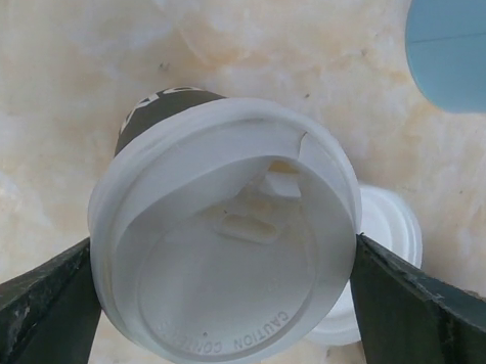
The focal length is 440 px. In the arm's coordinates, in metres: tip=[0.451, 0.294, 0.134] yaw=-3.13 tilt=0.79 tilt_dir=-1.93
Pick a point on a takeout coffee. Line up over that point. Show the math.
Takeout coffee: at (221, 240)
Spot straight below the gripper: (228, 242)
Error right in the image ≈ -0.010 m
Error up in the image ≈ 0.007 m
Image right, in the arm's axes = (cos(yaw), sin(yaw)) = (cos(-3.13), sin(-3.13)) = (-1.000, -0.012)
Image up, in the arm's axes = (-sin(yaw), cos(yaw)) = (0.012, -1.000)
Move = error right × image right + error up × image up = -0.010 × (-1.000, -0.012) + 0.007 × (0.012, -1.000) = (0.010, -0.007) m
Goal = tip + move = (0.451, 0.294) + (0.010, -0.007) = (0.461, 0.287) m
Length of the move = √(0.010² + (-0.007)²) = 0.012 m
Lined up already (within 0.02 m)? 0.012 < 0.02, so yes
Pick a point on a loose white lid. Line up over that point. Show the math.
Loose white lid: at (390, 230)
Spot straight below the gripper: (228, 242)
Error right in the image ≈ 0.125 m
Error up in the image ≈ -0.024 m, ignoring height (the point only appears above the landing spot because of the viewpoint)
Image right, in the arm's axes = (cos(yaw), sin(yaw)) = (cos(-3.13), sin(-3.13)) = (-1.000, -0.012)
Image up, in the arm's axes = (-sin(yaw), cos(yaw)) = (0.012, -1.000)
Move = error right × image right + error up × image up = 0.125 × (-1.000, -0.012) + (-0.024) × (0.012, -1.000) = (-0.125, 0.022) m
Goal = tip + move = (0.451, 0.294) + (-0.125, 0.022) = (0.326, 0.316) m
Length of the move = √((-0.125)² + 0.022²) = 0.127 m
Lined up already (within 0.02 m)? 0.127 ≥ 0.02, so no
